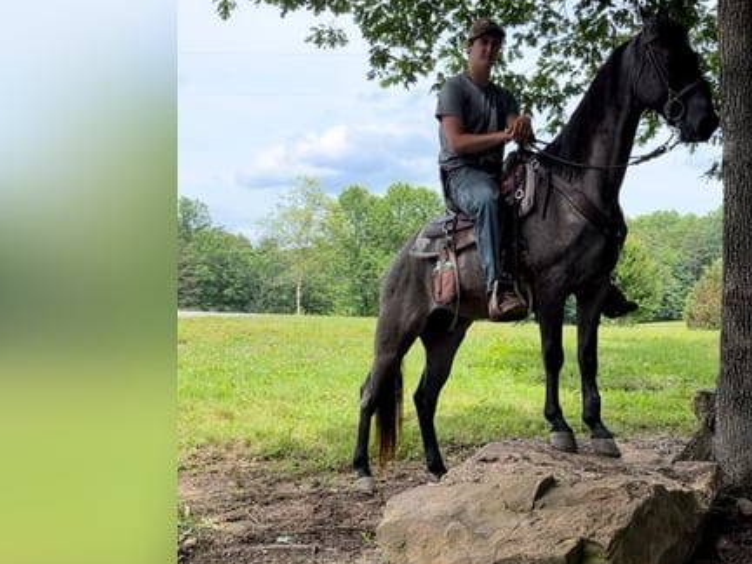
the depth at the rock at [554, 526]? 4.16 meters
